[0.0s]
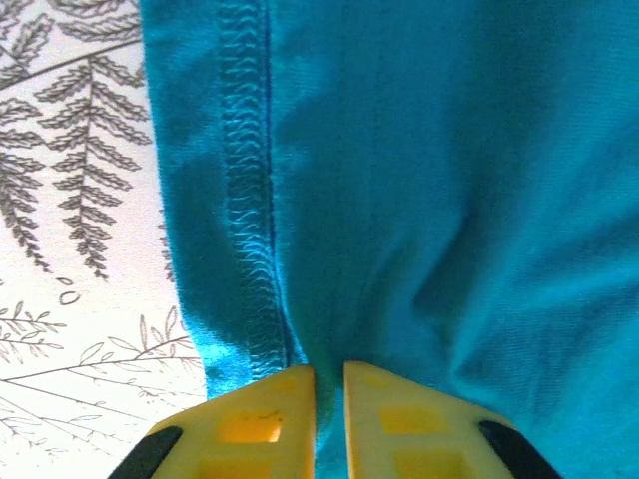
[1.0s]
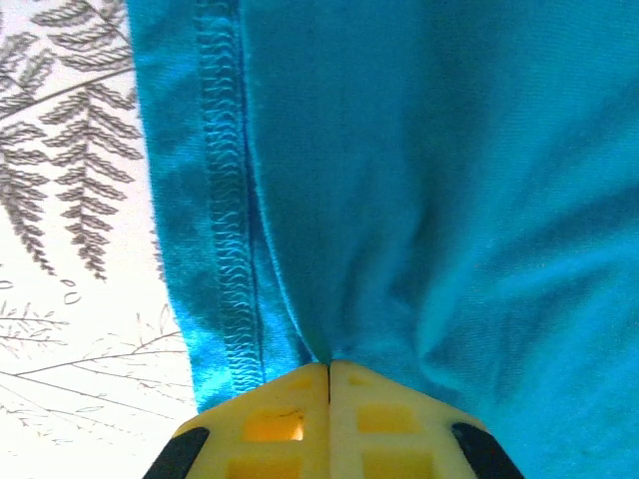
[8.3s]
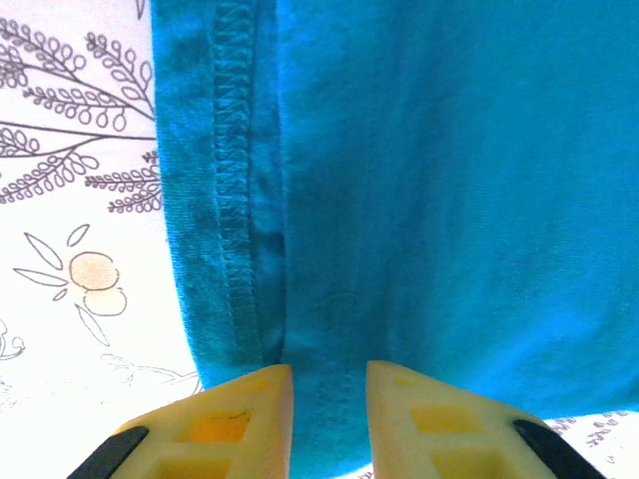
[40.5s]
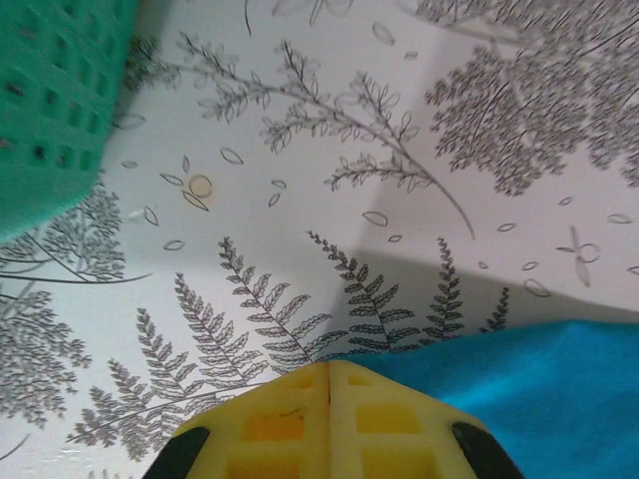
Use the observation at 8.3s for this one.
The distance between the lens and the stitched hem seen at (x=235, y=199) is 9cm.
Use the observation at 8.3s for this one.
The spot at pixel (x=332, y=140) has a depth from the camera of 8cm.
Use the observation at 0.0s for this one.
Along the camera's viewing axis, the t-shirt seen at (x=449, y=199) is 8cm out.
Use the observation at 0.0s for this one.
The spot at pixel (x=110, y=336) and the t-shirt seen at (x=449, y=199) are 8cm apart.
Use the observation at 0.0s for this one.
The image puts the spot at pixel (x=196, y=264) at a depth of 9cm.
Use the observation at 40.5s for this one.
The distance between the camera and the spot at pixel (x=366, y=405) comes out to 7cm.
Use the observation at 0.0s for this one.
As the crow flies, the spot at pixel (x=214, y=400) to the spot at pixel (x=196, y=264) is 3cm.
